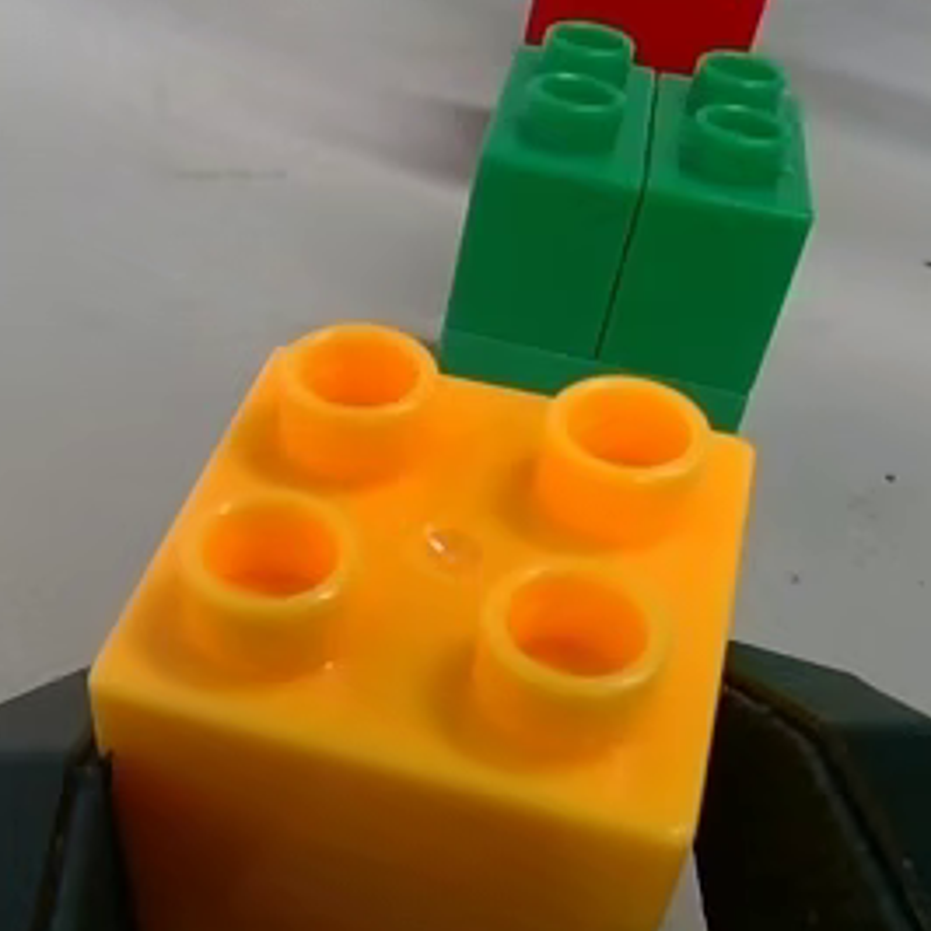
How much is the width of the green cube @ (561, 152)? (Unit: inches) Somewhere near 0.6 inches.
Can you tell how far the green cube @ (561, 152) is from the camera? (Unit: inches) Roughly 5.5 inches from the viewpoint.
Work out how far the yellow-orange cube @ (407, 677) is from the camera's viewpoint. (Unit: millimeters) Depth: 75 millimeters.
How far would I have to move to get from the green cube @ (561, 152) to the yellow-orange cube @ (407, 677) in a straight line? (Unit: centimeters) About 8.6 centimeters apart.
